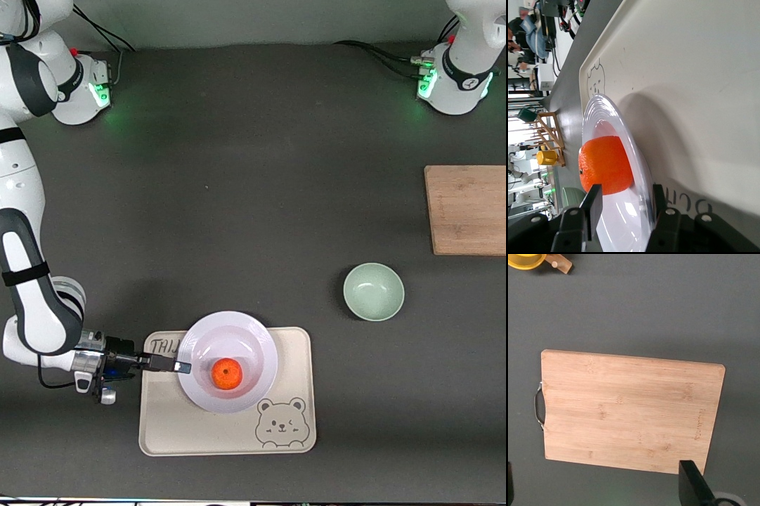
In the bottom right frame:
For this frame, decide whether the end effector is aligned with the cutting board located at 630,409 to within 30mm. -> Nope
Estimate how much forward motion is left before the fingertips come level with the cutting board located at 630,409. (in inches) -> 14.7
